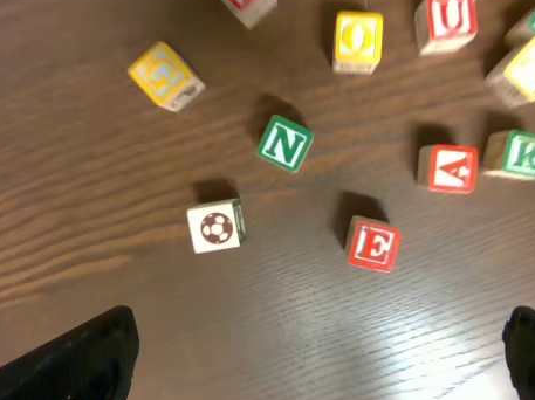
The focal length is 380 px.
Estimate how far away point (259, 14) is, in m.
0.263
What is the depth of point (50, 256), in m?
0.280
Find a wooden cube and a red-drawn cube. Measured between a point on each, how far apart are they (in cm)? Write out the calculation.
Wooden cube: pixel (163, 75), depth ~ 24.1 cm
Red-drawn cube: pixel (374, 242), depth ~ 25.4 cm
Gap across the image ~ 17.4 cm
Depth gap = 25.4 - 24.1 = 1.3 cm
Straight-line distance = sqrt(gap across the image**2 + depth gap**2) = sqrt(17.4**2 + 1.3**2) = 17.4 cm
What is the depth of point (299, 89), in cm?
27.4
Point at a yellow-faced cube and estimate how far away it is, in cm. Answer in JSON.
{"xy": [529, 70], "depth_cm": 24.5}
